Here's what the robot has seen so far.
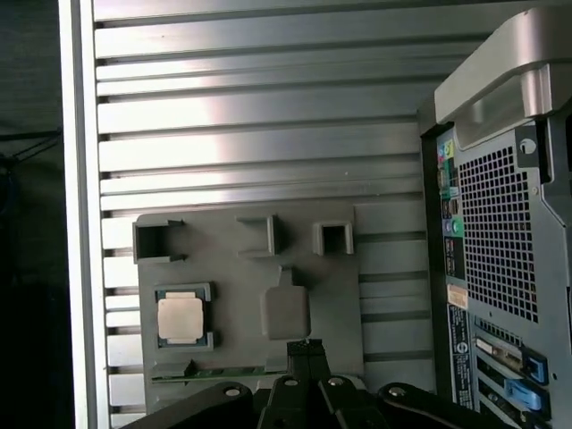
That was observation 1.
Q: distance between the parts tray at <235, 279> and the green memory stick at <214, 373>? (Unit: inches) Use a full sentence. The 3D distance between the parts tray at <235, 279> and the green memory stick at <214, 373> comes to 3.6 inches.
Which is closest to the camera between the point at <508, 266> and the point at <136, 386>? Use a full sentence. Comparing the point at <508, 266> and the point at <136, 386>, the smaller distance from the camera belongs to the point at <508, 266>.
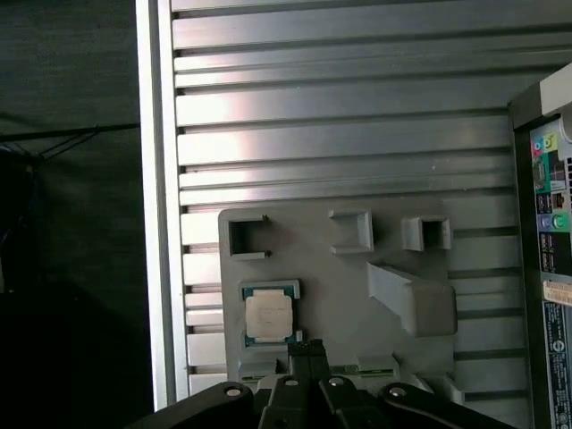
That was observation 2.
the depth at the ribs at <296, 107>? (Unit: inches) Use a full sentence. The ribs at <296, 107> appears at a camera distance of 13.9 inches.
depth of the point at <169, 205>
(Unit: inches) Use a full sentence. The depth of the point at <169, 205> is 14.0 inches.
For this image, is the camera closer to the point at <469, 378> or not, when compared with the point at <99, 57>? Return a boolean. True
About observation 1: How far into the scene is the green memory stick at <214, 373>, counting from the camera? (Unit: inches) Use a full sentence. From the lens, the green memory stick at <214, 373> is about 13.3 inches away.
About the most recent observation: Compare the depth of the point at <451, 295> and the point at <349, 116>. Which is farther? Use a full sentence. When the point at <451, 295> and the point at <349, 116> are compared by camera distance, the farther is the point at <349, 116>.
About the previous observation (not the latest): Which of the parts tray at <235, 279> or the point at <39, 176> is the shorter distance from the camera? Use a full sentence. For the parts tray at <235, 279> versus the point at <39, 176>, closer to the camera is the parts tray at <235, 279>.
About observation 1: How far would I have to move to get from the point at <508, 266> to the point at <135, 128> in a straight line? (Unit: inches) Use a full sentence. The distance separating the point at <508, 266> and the point at <135, 128> is roughly 13.9 inches.
